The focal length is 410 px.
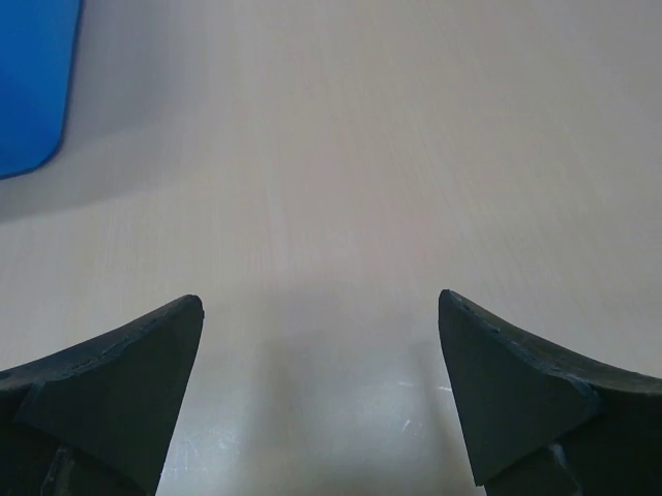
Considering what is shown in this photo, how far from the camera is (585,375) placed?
7.3 cm

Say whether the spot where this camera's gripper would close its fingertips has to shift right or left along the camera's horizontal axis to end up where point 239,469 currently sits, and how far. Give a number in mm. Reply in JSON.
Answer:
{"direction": "left", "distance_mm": 33}

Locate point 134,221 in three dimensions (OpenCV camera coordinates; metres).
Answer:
(-0.114, -0.017, 0.234)

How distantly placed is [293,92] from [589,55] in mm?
196

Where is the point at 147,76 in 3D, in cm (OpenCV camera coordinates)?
(-13.6, -12.8, 29.7)

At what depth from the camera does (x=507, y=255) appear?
20.2 cm

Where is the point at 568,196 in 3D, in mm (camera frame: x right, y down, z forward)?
(125, -29, 215)

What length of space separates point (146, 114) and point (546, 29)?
0.283m

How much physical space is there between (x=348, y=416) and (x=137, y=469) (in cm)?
9.3

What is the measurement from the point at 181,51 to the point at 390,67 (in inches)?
6.28

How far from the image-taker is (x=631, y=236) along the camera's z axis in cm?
20.1

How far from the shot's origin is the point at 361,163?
9.40 inches

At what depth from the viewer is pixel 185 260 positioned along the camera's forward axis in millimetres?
218

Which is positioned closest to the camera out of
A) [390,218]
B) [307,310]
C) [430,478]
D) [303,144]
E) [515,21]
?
[430,478]

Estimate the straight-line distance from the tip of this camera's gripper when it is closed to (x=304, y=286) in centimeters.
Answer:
5.6

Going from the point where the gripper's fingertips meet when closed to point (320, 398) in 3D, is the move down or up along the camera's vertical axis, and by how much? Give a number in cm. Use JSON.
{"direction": "down", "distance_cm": 4.5}

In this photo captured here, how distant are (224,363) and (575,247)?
0.179 metres

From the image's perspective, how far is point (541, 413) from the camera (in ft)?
0.248

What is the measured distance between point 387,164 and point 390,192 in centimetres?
2.0

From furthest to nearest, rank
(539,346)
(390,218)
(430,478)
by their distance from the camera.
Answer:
(390,218) → (430,478) → (539,346)

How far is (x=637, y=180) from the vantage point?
0.708 ft

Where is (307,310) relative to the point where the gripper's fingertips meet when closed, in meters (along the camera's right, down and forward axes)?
(-0.007, 0.010, 0.049)

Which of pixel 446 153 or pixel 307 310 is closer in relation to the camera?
pixel 307 310

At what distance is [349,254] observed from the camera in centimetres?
21.1

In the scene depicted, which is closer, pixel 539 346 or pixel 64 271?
pixel 539 346

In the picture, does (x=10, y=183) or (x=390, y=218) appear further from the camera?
(x=10, y=183)

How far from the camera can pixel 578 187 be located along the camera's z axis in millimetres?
217
